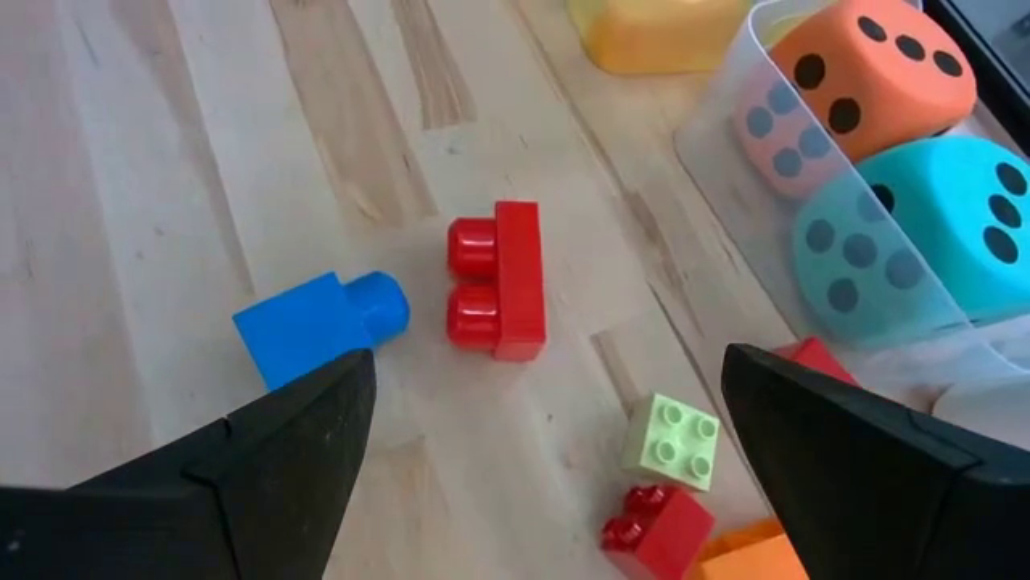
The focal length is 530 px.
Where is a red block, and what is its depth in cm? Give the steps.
Position in the image: (499, 277)
Endpoints: (496, 202), (496, 358)
Apparent size = 358 - 202 = 156 px
True size: about 6.6 cm
Depth = focal length * true size / apparent size = 530 * 6.6 / 156 = 22.4 cm
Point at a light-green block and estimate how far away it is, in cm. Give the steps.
Position in the image: (676, 439)
Endpoints: (629, 430), (715, 451)
Apparent size = sqrt((715 - 629)^2 + (451 - 430)^2) = 89 px
True size: about 3.6 cm
Depth = focal length * true size / apparent size = 530 * 3.6 / 89 = 21.4 cm
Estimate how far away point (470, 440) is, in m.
0.215
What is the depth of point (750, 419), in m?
0.097
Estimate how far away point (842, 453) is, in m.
0.074
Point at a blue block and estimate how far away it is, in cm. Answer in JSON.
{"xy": [314, 327], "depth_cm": 18.5}
